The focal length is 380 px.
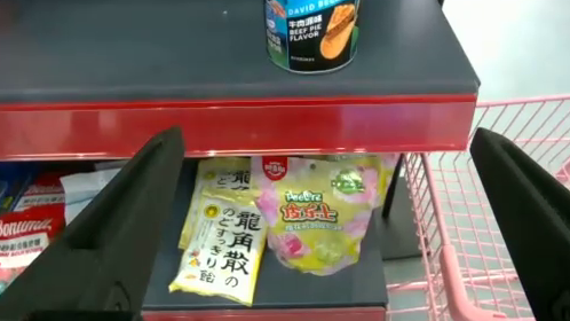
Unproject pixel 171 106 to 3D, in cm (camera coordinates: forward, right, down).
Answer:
(25.8, -7.7, -3.7)

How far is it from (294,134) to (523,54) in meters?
2.033

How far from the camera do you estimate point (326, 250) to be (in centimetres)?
56.6

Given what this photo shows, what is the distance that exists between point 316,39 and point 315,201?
0.306m

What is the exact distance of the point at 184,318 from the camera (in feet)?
1.952

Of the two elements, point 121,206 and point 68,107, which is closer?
point 121,206

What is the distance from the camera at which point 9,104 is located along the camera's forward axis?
26.7 centimetres

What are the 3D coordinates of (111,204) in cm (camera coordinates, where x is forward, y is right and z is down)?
(9.0, -4.0, 1.0)

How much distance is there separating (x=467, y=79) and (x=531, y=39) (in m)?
2.093

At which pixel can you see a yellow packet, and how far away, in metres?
(223,237), 0.632 metres

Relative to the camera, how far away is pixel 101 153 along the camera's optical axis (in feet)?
0.896

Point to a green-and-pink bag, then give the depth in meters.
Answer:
(316,216), 0.532 meters

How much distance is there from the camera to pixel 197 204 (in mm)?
677

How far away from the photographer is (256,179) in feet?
1.747

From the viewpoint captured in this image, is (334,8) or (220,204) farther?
(220,204)

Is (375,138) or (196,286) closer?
(375,138)

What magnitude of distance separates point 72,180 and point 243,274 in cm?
34.7

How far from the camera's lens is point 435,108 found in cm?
25.4

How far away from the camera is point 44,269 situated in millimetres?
73
